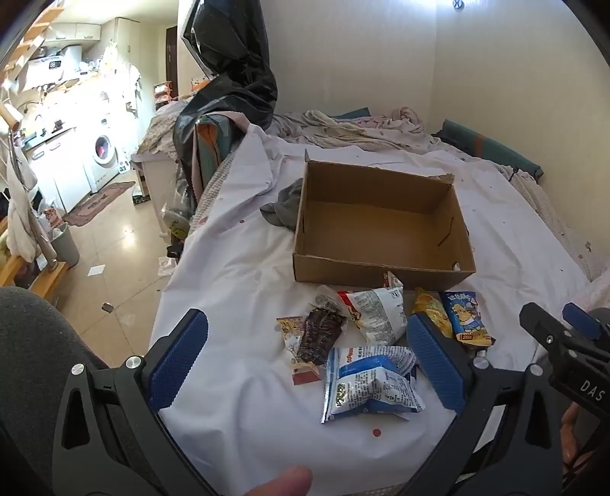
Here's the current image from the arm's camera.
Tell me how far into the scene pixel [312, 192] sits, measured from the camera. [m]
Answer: 0.451
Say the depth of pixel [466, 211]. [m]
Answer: 0.564
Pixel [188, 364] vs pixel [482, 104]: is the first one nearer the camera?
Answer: Yes
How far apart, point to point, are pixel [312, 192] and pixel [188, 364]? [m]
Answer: 0.404
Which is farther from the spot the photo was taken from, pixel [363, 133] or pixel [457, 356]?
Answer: pixel [363, 133]
